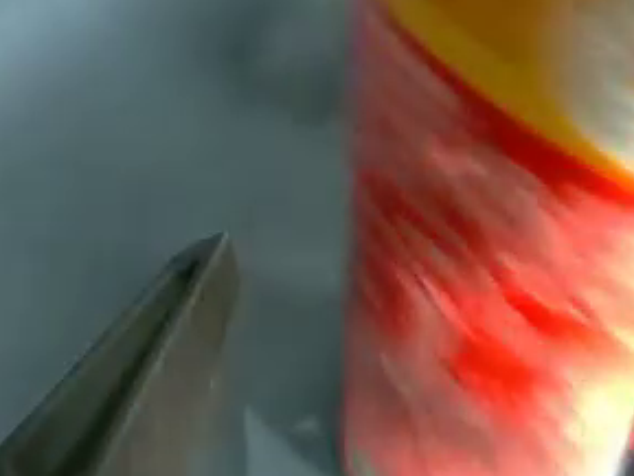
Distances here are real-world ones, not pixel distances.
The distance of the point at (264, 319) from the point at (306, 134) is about 7.8 centimeters.
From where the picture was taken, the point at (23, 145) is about 26.2 centimeters away.
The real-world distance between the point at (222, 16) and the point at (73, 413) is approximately 24.1 centimeters.
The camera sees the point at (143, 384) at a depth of 9.3 centimeters.
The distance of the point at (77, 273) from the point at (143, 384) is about 14.7 centimeters.
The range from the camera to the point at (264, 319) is 22.4 centimeters.
